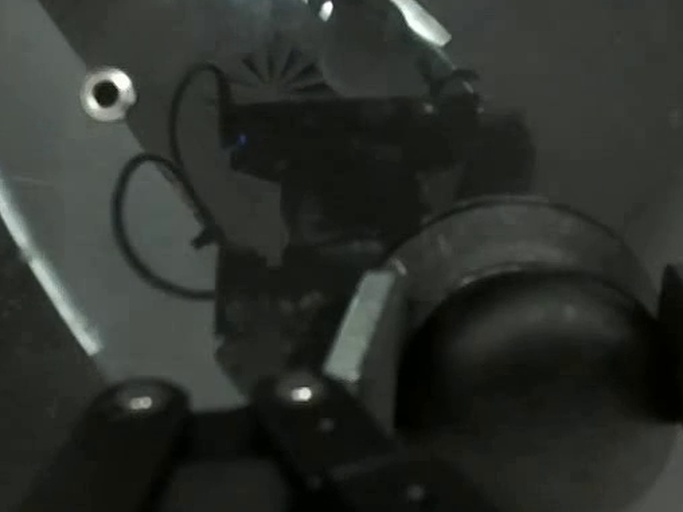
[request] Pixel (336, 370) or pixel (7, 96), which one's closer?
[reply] pixel (336, 370)
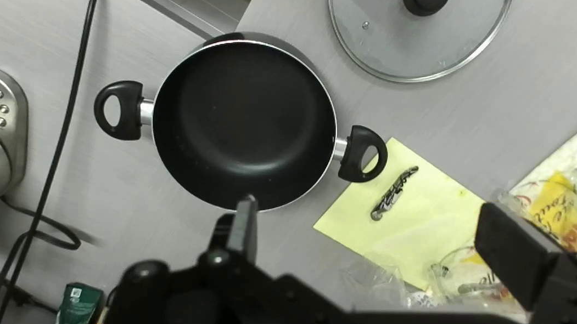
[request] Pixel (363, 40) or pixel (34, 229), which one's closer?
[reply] pixel (363, 40)
